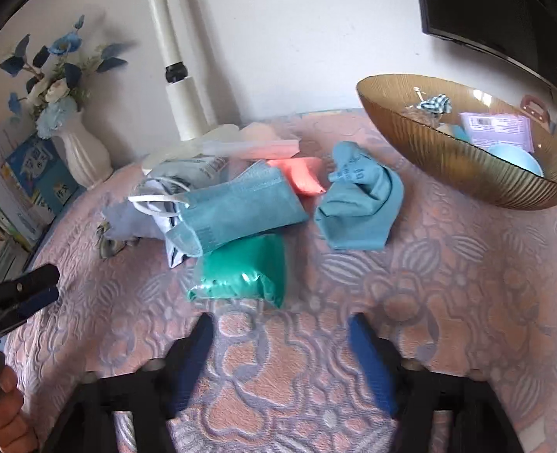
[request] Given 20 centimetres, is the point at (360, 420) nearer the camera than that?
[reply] Yep.
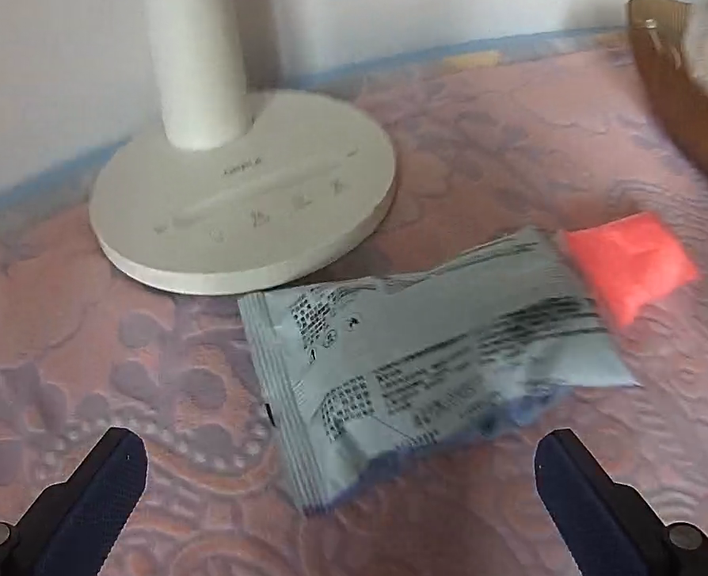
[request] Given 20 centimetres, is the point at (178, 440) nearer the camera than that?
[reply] Yep.
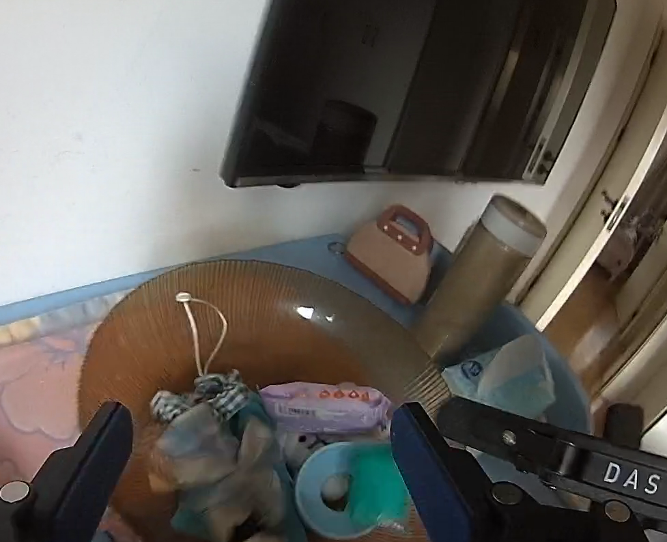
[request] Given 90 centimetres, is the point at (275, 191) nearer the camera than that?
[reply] Yep.
